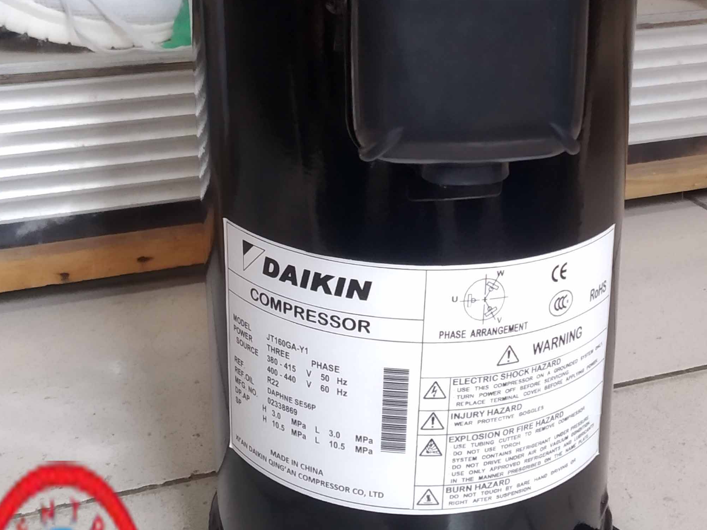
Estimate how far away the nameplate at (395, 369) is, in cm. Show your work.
Opposite edges: (227, 366), (604, 366)
Real size ≈ 13.4 cm
Size in pixels = 604 − 227 = 377 px
Focal length ≈ 1060 px
Distance from the camera = focal length × real size ÷ size in pixels = 1060 × 13.4 ÷ 377 = 37.7 cm
